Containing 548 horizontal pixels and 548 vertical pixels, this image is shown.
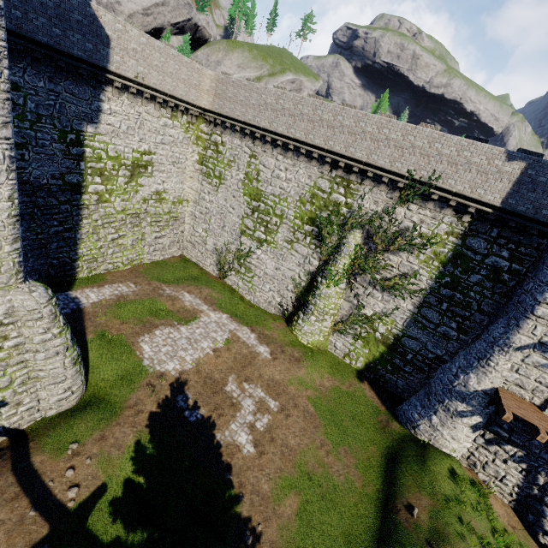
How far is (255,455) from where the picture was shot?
43.7 ft

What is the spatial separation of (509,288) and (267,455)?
1590cm

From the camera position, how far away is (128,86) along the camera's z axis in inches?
671

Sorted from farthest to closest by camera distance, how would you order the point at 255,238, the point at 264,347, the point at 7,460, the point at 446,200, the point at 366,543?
the point at 255,238 > the point at 264,347 > the point at 446,200 > the point at 366,543 > the point at 7,460

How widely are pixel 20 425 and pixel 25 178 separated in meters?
12.8

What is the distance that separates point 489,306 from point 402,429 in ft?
29.5

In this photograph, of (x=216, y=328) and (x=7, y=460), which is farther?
(x=216, y=328)

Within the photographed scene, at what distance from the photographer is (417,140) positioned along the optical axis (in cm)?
1558

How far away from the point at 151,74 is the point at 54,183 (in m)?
9.29

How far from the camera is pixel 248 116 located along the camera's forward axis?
2042 centimetres

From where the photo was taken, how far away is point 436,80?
250 feet

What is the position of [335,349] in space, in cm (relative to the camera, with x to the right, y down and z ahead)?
(484, 599, 2167)

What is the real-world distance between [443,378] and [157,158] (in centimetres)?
2478

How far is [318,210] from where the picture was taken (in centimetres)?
1984

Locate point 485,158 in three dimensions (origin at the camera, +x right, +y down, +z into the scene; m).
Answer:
(11.01, -6.01, 14.30)

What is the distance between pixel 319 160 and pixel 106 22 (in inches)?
554

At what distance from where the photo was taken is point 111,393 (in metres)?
13.5

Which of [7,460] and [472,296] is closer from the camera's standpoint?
[7,460]

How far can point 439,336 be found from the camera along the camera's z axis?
17688 mm

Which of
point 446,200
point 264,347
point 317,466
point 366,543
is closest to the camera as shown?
point 366,543

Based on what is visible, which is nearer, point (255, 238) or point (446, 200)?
point (446, 200)

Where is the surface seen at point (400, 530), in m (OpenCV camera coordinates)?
(5.53, 11.23, 12.00)

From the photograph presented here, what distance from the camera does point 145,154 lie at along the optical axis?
67.2 ft
